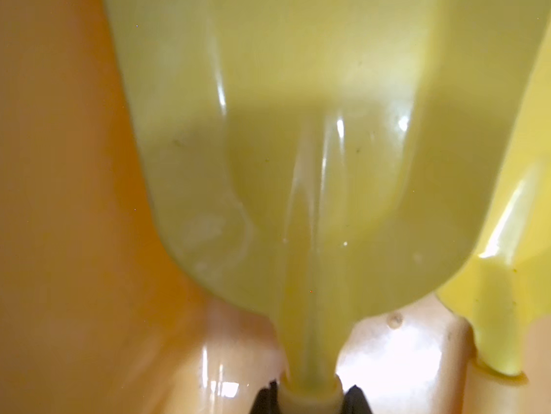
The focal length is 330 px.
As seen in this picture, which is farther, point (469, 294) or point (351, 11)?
point (469, 294)

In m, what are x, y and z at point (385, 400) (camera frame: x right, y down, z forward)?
(0.039, 0.064, 0.111)

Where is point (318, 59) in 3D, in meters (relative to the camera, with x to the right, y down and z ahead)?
(0.010, -0.031, 0.073)

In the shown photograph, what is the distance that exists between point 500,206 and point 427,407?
7.1cm

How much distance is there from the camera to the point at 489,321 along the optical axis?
9.1 cm

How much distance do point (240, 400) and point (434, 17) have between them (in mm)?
122

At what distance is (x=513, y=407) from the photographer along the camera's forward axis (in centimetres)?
8.9

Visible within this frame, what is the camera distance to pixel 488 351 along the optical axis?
92 millimetres

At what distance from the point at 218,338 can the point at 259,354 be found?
15mm

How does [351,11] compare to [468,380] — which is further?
[468,380]

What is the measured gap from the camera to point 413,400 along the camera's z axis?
0.110 metres

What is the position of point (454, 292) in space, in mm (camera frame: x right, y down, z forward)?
(54, 24, 93)

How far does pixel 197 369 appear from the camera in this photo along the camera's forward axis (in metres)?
0.116

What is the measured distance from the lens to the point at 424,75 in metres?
0.073

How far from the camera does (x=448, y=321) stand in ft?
0.341

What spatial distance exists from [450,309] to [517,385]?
2.8 cm

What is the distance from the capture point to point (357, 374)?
110 mm

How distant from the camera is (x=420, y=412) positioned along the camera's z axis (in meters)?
0.110

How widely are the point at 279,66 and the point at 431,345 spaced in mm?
95

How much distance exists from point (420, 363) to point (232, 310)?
0.067 m

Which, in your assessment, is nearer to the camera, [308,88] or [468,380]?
[308,88]
